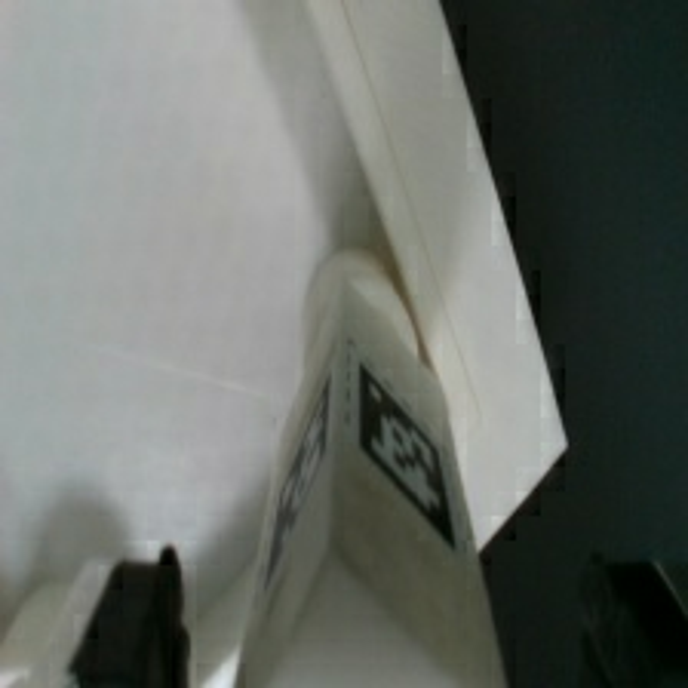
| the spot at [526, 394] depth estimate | 140 millimetres |
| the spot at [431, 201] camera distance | 128 millimetres |
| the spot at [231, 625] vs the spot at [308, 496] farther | The spot at [231, 625] |
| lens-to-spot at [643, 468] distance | 182 millimetres |
